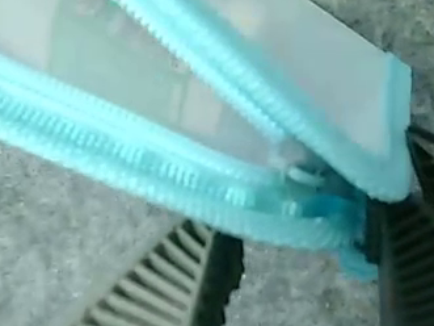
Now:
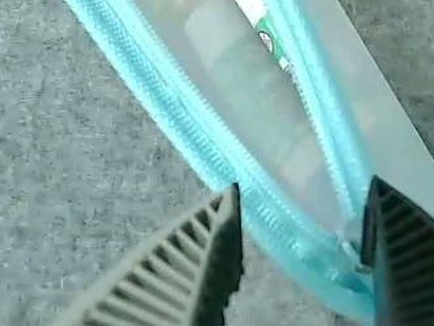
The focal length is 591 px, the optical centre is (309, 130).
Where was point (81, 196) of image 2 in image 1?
out of view
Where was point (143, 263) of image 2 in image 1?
on the gripper
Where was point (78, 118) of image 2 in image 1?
out of view
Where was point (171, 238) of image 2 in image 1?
on the gripper
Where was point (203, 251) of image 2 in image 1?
on the gripper
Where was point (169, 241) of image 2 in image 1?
on the gripper
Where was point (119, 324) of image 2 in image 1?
on the gripper
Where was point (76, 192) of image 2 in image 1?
out of view
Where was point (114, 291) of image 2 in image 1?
on the gripper
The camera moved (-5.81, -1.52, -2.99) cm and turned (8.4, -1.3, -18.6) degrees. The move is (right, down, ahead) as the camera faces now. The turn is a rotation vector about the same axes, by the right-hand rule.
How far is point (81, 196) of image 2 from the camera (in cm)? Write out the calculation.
Same point in image 1: out of view, so can't triangulate
Estimated depth ≈ 23.0 cm
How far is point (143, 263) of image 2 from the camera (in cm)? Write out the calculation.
Same point in image 1: it moves with the camera, so can't triangulate
Estimated depth ≈ 10.4 cm
